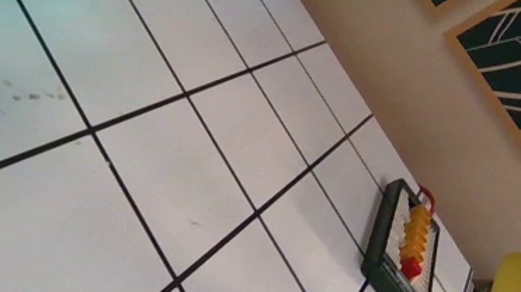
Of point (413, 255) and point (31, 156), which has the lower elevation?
point (31, 156)
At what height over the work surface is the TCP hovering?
17.4cm
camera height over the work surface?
24.1cm
